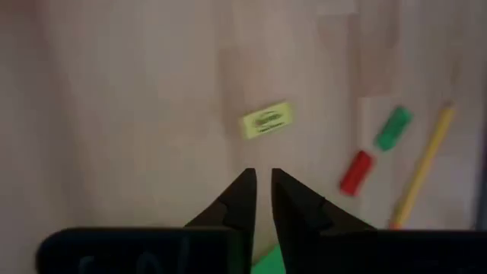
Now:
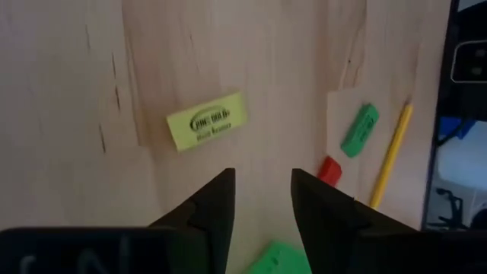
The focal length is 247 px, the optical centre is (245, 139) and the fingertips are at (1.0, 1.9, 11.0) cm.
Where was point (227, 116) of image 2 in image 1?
[280, 117]
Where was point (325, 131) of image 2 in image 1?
[358, 129]
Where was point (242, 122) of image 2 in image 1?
[291, 121]
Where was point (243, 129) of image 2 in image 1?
[293, 125]
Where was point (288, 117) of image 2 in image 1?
[326, 118]
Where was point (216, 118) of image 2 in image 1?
[273, 119]
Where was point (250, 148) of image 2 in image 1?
[297, 140]
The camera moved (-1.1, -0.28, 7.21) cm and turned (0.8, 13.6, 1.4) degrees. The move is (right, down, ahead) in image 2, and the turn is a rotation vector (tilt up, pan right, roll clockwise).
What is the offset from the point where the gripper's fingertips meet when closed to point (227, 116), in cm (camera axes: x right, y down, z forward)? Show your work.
Match in image 1: (280, 117)
Lens distortion: small
With the camera's turn undone = (280, 117) rotated by (-0.8, -13.6, -1.4) degrees = (221, 120)
Disparity in x = 221 - 227 = -6 px, too small to triangulate
Depth: about 14.8 cm
Right of the camera = (x - centre x) * depth / focal length = (227 - 245) * 14.8 / 247 = -1.1 cm
Down from the camera = (y - centre y) * depth / focal length = (116 - 139) * 14.8 / 247 = -1.4 cm
Offset = (right, down, depth) - fingertips = (-1.1, -1.4, 14.8) - (1.0, 1.9, 11.0) = (-2.1, -3.3, 3.8) cm
Would the fingertips close on that exact spot? no
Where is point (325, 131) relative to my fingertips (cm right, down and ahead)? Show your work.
Match in image 1: (358, 129)
Lens distortion: small
With the camera's turn undone = (358, 129) rotated by (-0.8, -13.6, -1.4) degrees = (293, 131)
Disparity in x = 293 - 325 = -32 px
Pixels from centre = 293 - 245 = 48 px
Depth = (focal length * move right - pixels from centre * move ahead) / disparity = (247 * (-1.1) - 48 * 7.21) / (-32) = (-271.7 - 346.08) / (-32) = -617.78 / (-32) = 19.3 cm
Right of the camera = (x - centre x) * depth / focal length = (325 - 245) * 19.3 / 247 = 6.3 cm
Down from the camera = (y - centre y) * depth / focal length = (131 - 139) * 19.3 / 247 = -0.6 cm
Offset = (right, down, depth) - fingertips = (6.3, -0.6, 19.3) - (1.0, 1.9, 11.0) = (5.3, -2.5, 8.3) cm
Would the fingertips close on that exact spot? no
